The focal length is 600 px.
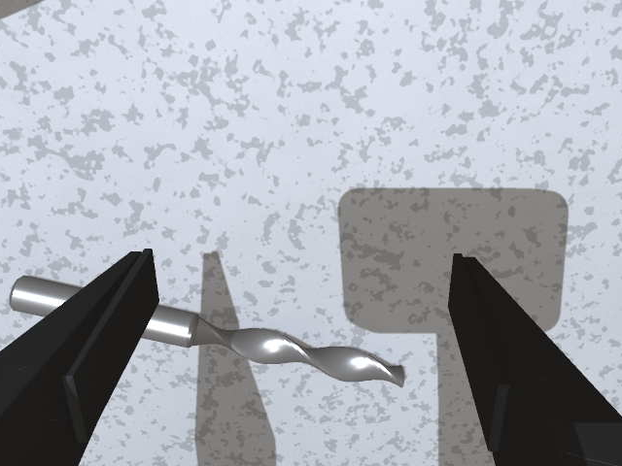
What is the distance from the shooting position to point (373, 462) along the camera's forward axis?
0.675 feet

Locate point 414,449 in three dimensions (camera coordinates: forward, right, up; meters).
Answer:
(0.203, 0.035, -0.073)

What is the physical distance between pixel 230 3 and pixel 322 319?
0.299ft

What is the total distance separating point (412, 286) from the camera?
6.88 inches

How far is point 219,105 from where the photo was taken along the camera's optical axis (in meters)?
0.15

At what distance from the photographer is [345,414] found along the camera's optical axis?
0.644 ft

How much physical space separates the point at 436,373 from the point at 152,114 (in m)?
0.11

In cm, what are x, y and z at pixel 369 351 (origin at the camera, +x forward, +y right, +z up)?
(18.5, 1.8, -3.7)

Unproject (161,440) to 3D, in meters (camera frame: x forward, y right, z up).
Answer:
(0.203, -0.050, -0.069)

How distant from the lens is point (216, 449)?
204 millimetres

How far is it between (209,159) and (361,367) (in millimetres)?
75

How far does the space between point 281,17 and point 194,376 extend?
0.11 m

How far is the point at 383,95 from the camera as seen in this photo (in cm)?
15.1

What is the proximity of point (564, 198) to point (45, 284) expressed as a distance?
145 mm

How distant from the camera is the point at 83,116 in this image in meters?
0.15

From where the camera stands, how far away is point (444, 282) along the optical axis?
174mm

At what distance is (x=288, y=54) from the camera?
147 millimetres
